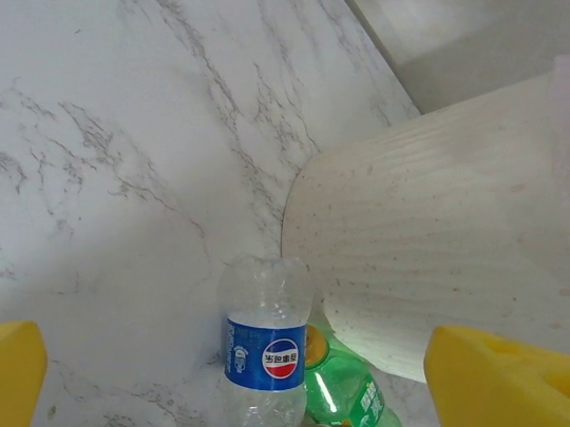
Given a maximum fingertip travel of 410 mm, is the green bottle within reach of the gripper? yes
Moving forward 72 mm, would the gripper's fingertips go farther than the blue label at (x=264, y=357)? no
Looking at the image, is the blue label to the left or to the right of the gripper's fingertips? right
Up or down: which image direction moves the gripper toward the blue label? down
